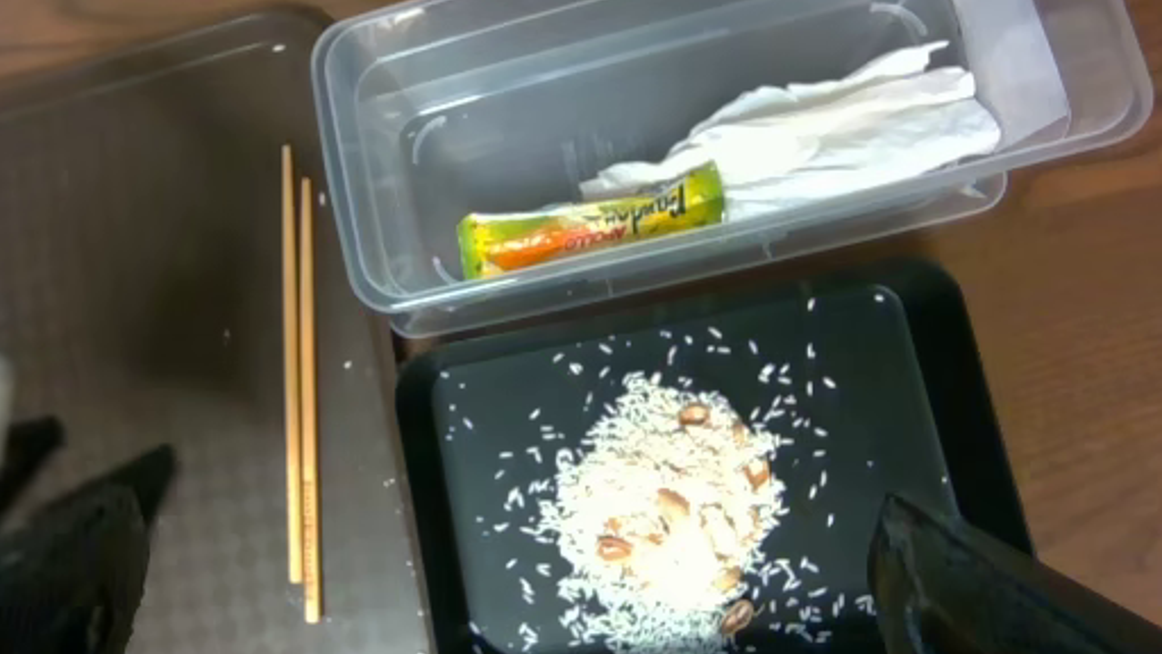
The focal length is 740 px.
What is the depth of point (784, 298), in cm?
37.5
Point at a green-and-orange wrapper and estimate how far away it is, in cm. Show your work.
Location: (591, 228)
Edge pixels: (461, 250), (720, 193)
Size in pixels = √((720 - 461)² + (250 - 193)²) = 265 px
Physical size ≈ 13.1 cm
Depth = focal length · physical size / size in pixels = 740 · 13.1 / 265 = 36.6 cm
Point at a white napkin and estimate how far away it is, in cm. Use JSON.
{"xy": [845, 119], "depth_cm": 36.2}
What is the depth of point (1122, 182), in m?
0.365
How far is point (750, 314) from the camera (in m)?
0.377
